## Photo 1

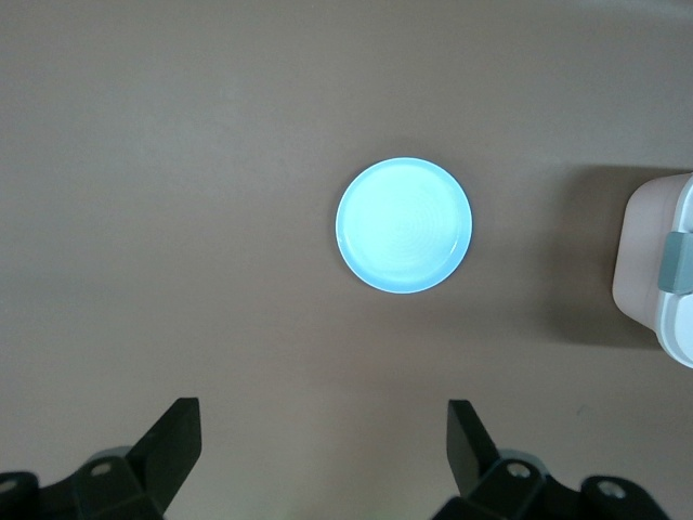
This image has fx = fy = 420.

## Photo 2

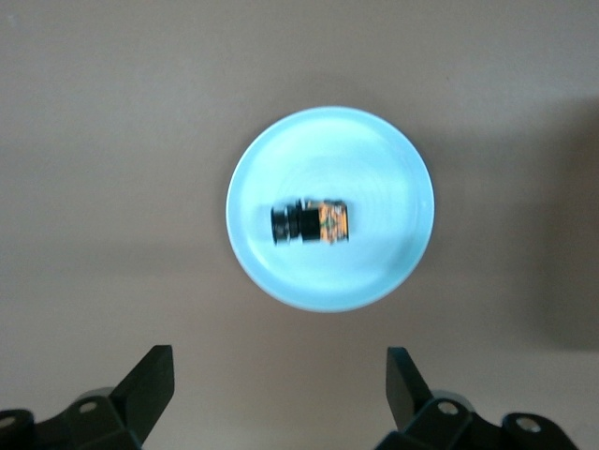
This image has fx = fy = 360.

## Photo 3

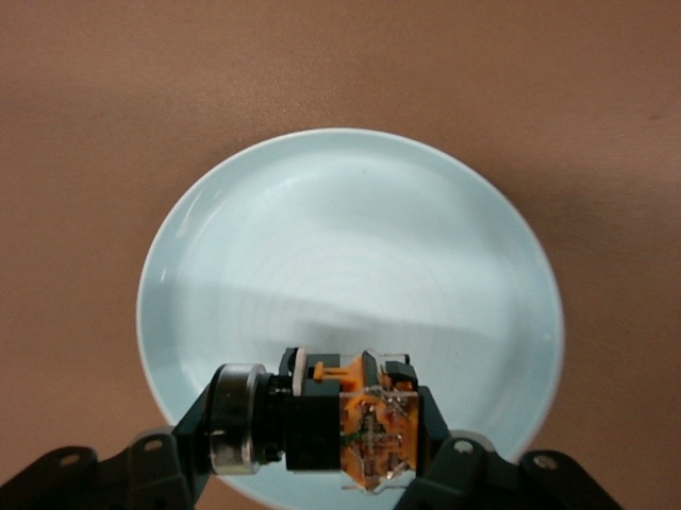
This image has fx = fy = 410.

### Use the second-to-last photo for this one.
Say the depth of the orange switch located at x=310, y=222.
314 mm.

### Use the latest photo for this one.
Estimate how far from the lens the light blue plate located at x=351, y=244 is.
180 mm.

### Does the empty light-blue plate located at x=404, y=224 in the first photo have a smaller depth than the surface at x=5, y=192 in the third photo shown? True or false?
False.

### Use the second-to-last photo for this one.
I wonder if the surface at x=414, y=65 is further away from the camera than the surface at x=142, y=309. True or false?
False.

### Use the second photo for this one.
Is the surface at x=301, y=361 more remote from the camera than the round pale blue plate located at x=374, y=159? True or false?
True.

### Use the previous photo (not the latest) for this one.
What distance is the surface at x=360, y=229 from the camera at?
345 mm.

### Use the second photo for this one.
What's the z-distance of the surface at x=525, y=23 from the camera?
302 mm.

